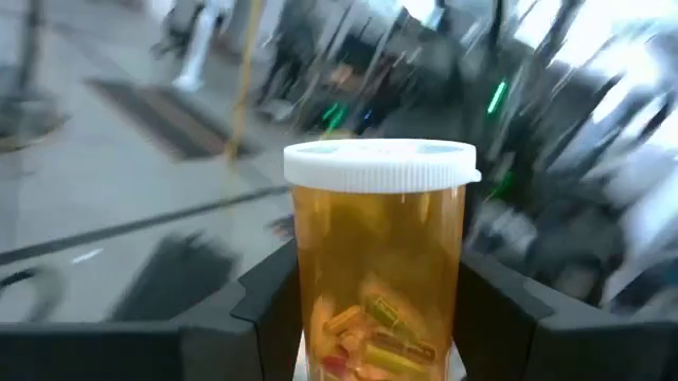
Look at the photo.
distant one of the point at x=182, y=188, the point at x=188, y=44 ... the point at x=188, y=44
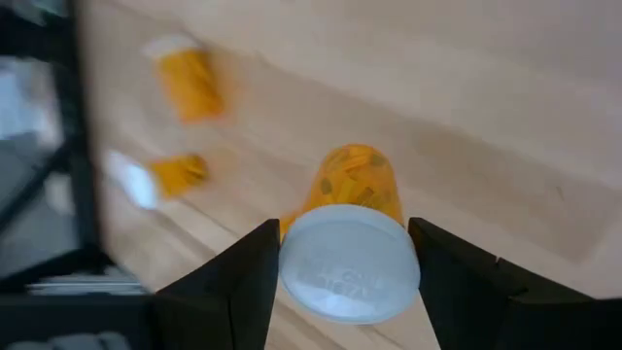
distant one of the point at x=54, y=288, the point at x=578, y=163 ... the point at x=54, y=288
